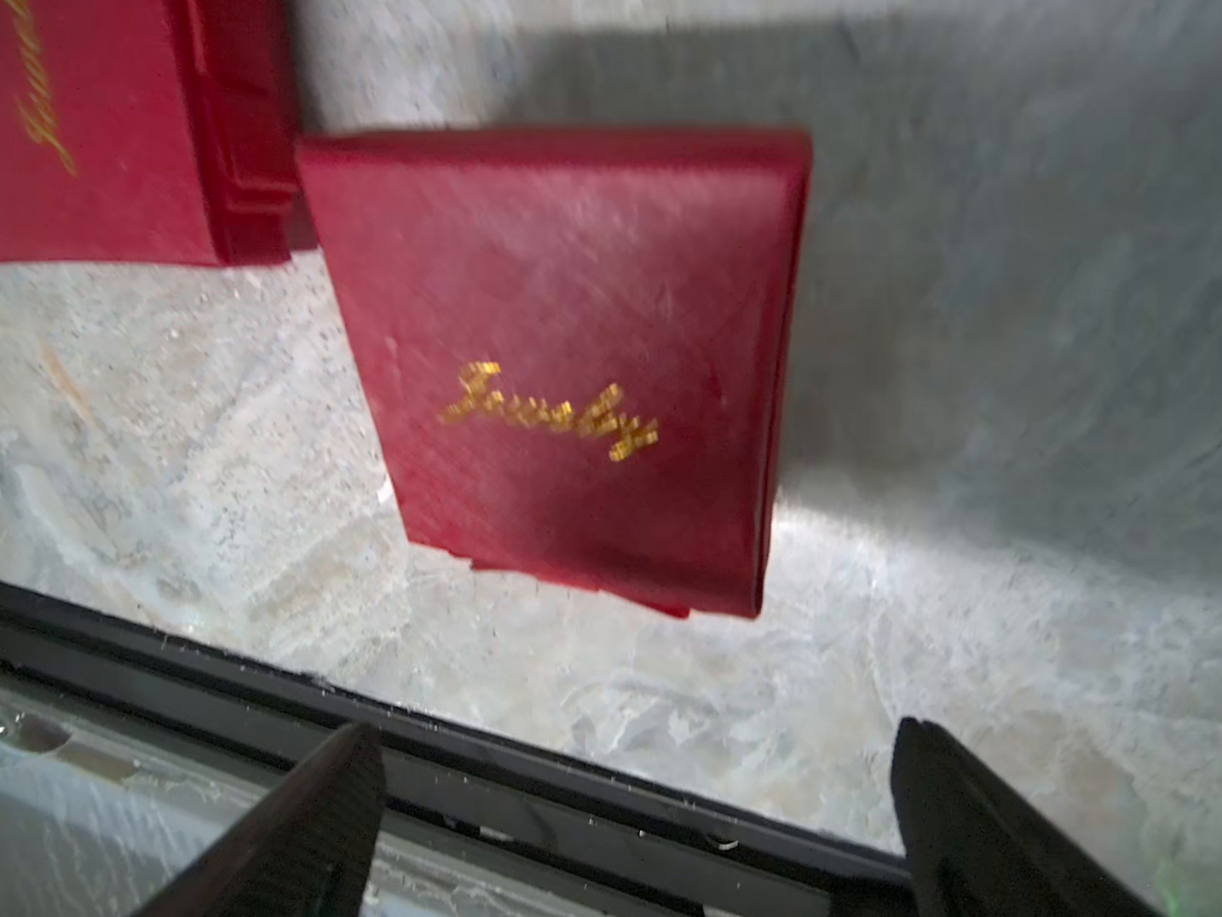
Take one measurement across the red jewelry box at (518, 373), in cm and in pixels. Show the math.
Physical size ~ 7.9 cm
Edges: (360, 373), (782, 373)
Size in the image = 782 - 360 = 422 px
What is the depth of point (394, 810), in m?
0.222
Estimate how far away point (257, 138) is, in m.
0.132
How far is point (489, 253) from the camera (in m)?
0.094
